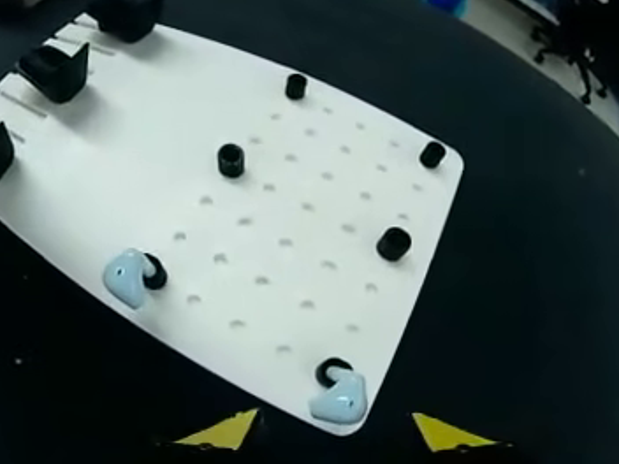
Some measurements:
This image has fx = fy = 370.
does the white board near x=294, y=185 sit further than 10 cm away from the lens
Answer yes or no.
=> yes
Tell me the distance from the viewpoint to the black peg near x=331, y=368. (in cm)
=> It's roughly 12.4 cm from the lens.
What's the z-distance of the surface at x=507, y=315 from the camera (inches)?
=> Around 6.5 in.
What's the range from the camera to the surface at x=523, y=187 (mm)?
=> Depth: 206 mm.
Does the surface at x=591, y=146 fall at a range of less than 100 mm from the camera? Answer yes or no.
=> no
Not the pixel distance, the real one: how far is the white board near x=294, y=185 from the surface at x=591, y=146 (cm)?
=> They're about 27.3 cm apart.
